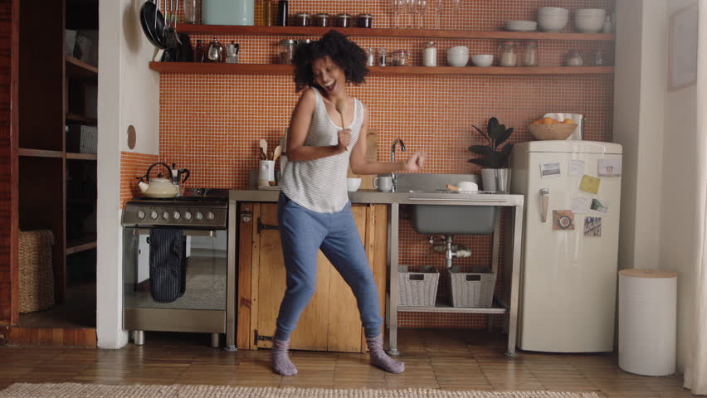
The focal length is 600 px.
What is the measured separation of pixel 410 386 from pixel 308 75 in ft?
4.78

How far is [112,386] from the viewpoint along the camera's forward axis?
2.58 meters

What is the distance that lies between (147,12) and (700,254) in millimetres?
2971

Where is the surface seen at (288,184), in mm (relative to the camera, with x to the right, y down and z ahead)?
(-292, -65, 2682)

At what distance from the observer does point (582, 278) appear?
3184 millimetres

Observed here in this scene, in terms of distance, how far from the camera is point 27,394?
2445mm

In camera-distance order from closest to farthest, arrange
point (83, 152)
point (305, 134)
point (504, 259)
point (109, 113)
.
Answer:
1. point (305, 134)
2. point (109, 113)
3. point (504, 259)
4. point (83, 152)

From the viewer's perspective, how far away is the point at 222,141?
375 cm

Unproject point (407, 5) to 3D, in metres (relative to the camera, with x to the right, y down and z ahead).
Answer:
(0.33, -1.18, 3.65)

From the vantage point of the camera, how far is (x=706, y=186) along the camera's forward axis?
259 cm

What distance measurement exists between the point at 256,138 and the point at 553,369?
2.16 m

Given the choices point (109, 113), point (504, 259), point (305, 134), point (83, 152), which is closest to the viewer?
point (305, 134)

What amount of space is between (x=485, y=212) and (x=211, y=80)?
6.13ft

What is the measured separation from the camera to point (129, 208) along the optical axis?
3148 millimetres

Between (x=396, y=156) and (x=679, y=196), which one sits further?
(x=396, y=156)

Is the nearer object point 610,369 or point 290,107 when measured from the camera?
point 610,369

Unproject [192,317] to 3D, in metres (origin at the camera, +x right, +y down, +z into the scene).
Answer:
(-0.86, 0.63, 3.19)

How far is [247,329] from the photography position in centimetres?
318

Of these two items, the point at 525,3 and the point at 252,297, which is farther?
the point at 525,3

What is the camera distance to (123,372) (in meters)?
2.79

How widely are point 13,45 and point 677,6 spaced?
340 cm

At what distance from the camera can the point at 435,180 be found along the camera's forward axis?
3693mm

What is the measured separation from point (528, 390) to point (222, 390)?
134 cm
